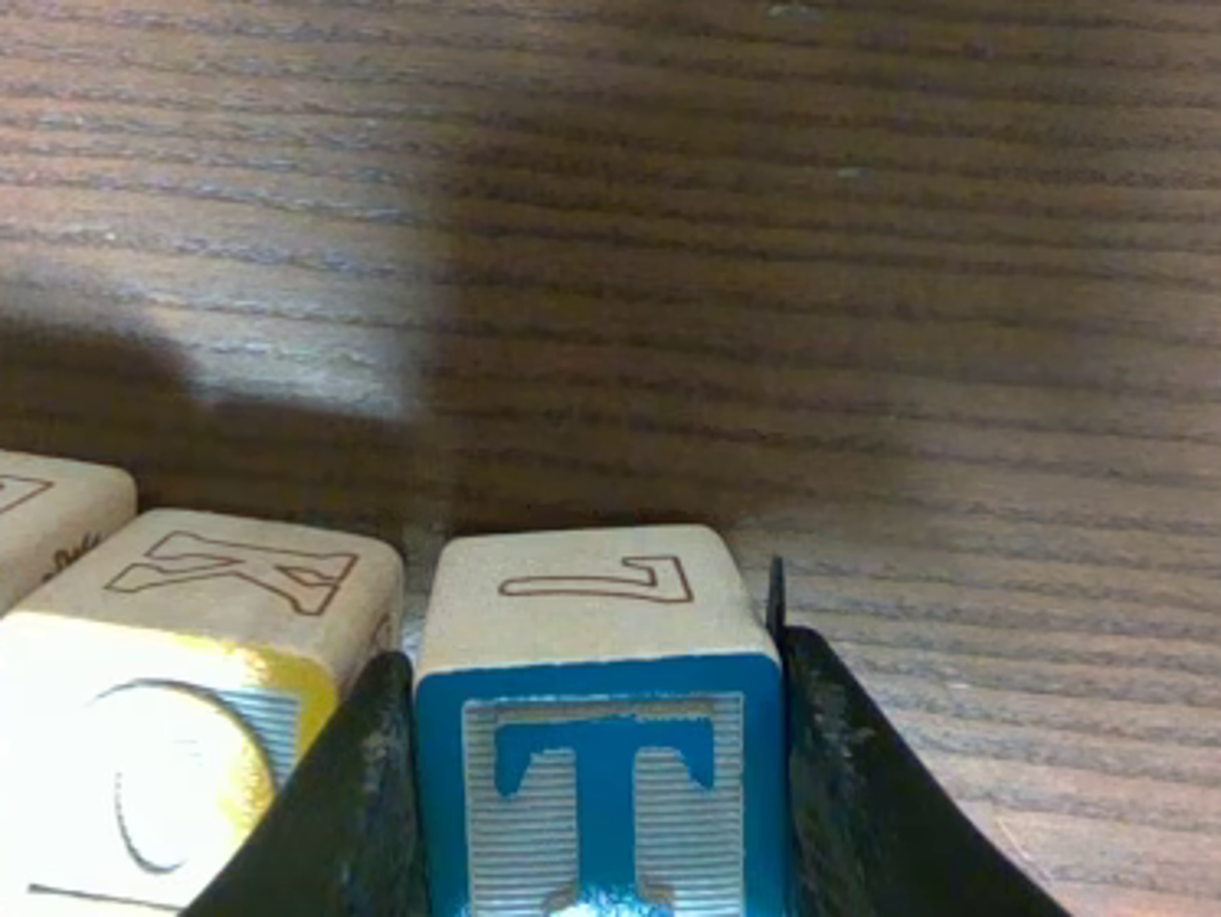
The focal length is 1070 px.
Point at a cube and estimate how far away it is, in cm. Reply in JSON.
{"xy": [600, 722], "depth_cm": 8.1}
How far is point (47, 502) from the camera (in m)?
0.101
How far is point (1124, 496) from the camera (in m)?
0.114
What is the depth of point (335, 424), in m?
0.115
